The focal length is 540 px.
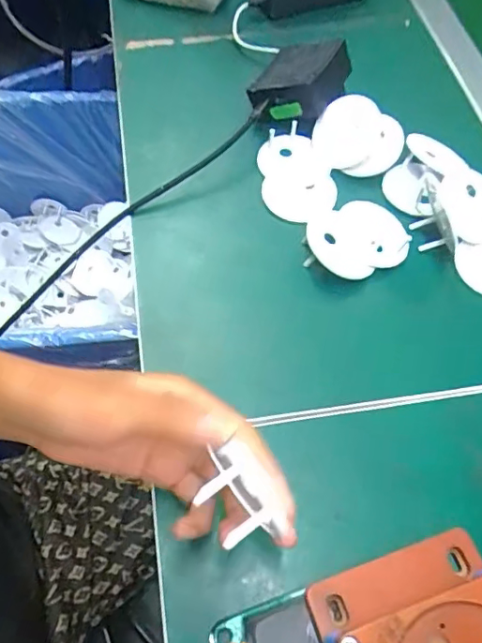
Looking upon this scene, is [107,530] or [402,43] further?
[402,43]

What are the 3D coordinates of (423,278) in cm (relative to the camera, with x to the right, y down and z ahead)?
(14.3, -3.4, 42.3)

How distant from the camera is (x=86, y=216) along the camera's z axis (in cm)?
92.2

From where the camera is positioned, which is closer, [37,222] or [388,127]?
[388,127]

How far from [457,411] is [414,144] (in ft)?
0.762

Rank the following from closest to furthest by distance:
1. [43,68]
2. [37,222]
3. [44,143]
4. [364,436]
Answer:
1. [364,436]
2. [44,143]
3. [37,222]
4. [43,68]

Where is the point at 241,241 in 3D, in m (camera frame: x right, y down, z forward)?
(0.000, -0.068, 0.452)

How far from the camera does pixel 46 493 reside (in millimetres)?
490

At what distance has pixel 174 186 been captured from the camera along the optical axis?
46.7 cm

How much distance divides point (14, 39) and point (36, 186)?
537 mm

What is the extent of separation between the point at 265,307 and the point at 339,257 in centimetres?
7.2

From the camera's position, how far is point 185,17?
1.916 feet

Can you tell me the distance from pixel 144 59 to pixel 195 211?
0.726ft

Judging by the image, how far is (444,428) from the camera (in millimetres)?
388

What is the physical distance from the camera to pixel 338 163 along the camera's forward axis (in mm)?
469

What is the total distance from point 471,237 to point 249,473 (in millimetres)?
302

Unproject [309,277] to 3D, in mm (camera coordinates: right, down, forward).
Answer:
(55, -35, 431)

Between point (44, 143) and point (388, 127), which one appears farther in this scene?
point (44, 143)

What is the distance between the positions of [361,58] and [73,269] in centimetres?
54.4

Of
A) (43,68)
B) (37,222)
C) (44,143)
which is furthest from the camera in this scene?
(43,68)

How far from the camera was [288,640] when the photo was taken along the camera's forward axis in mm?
250

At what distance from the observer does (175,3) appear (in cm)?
57.6

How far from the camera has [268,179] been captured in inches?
18.63
